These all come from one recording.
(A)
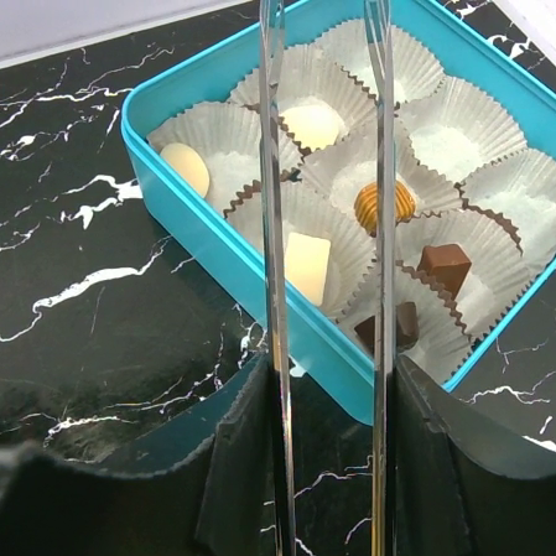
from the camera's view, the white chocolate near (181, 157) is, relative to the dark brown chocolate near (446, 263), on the left.
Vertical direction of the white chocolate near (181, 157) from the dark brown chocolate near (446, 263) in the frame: up
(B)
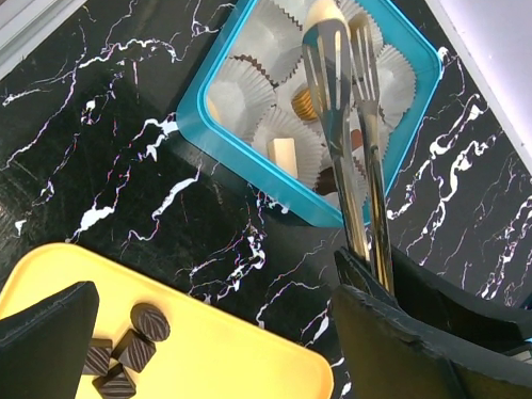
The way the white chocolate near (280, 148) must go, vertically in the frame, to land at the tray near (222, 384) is down.
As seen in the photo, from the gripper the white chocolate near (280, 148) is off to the right.
